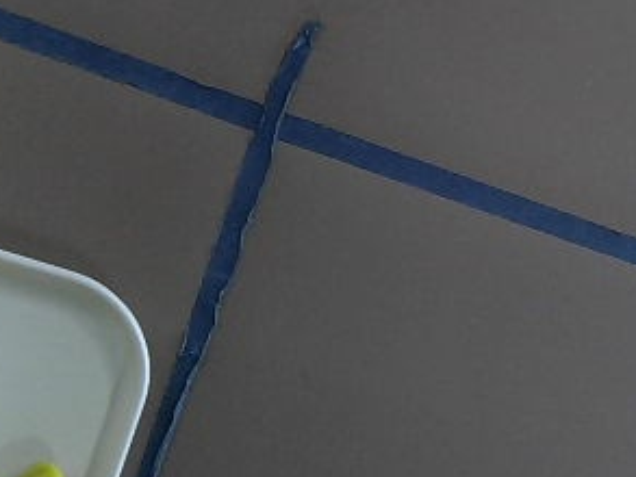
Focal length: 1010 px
Prompt: Report the depth value at the spot at pixel (422,204). In cm, please. Return JSON.
Response: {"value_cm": 36.6}

Prompt: I'd like the distance from the camera to the spot at pixel (29,408). In cm, please. Return JSON.
Response: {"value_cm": 34.5}

Prompt: how far is it the spot at pixel (367,222) to the spot at pixel (55,129)
In cm, please. Return JSON.
Response: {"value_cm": 11.1}

Prompt: Does the spot at pixel (205,150) sit beyond the 20 centimeters mark from the camera? Return JSON.
Response: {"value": true}

